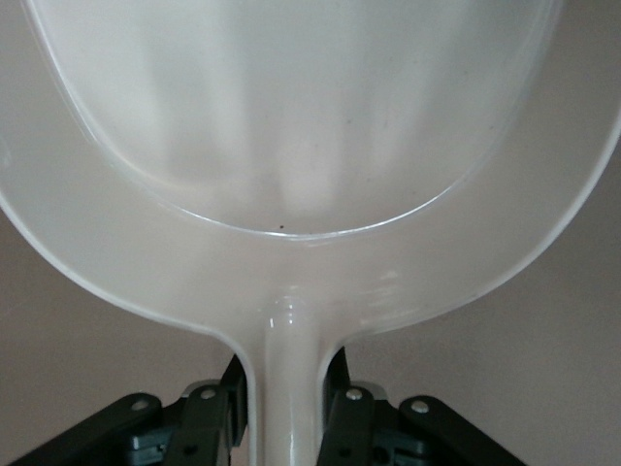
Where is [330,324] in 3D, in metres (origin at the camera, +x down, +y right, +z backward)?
(0.036, 0.007, -0.157)

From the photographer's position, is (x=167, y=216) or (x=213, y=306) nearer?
(x=213, y=306)

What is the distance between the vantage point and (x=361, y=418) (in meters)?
0.102

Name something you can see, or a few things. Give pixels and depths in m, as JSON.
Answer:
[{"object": "dustpan", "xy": [292, 136], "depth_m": 0.174}]

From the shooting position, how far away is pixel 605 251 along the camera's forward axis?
0.607 ft

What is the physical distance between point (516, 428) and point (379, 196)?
0.560 feet

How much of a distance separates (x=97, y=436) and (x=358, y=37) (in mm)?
167

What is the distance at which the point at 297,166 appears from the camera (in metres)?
0.179

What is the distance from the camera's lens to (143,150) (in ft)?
0.582

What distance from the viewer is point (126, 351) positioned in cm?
21.4

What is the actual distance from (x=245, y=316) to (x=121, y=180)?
8.9 cm

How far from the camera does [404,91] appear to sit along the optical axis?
167 mm

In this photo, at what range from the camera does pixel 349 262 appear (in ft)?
0.585

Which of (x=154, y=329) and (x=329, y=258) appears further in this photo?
(x=154, y=329)

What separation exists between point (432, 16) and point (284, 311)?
0.137 meters

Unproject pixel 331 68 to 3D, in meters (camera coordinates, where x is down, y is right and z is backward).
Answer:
(-0.073, 0.008, -0.163)

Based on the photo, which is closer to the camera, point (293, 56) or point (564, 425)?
point (293, 56)

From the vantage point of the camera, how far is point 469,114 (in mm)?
169
